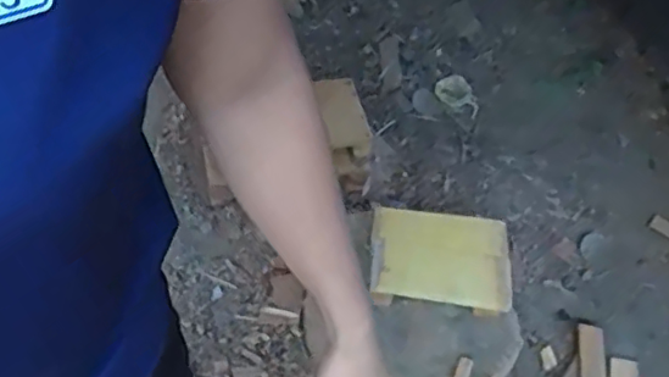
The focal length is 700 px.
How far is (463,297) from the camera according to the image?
1.294 m

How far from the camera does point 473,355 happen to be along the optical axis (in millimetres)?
1264

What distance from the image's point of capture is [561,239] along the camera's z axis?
1.734 m

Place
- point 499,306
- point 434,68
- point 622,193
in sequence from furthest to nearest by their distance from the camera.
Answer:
point 434,68 → point 622,193 → point 499,306

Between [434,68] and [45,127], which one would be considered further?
[434,68]

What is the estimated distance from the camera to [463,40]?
213.1 centimetres

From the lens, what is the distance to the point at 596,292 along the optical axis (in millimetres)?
1604

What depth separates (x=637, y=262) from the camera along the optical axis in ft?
5.416

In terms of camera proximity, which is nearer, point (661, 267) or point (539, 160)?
point (661, 267)

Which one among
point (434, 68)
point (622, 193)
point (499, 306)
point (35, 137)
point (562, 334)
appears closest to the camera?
point (35, 137)

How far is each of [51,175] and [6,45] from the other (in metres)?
0.040

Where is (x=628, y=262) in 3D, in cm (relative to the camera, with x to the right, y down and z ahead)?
(67.9, 17.2, 164.7)

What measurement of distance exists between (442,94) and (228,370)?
0.987 m

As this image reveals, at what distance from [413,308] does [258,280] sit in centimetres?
36.7

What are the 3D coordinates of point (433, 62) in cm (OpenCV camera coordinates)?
(28.3, -36.2, 201.7)

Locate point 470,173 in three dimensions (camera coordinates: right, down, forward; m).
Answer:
(0.358, -0.039, 1.848)

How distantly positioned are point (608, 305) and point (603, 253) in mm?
142

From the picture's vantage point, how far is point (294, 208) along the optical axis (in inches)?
16.85

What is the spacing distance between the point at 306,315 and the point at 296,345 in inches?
2.52

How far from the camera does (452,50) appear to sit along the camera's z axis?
216.5 cm

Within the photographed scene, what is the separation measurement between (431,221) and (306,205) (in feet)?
3.066

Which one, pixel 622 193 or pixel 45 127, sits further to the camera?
pixel 622 193

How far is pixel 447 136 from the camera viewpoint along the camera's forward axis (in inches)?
74.54
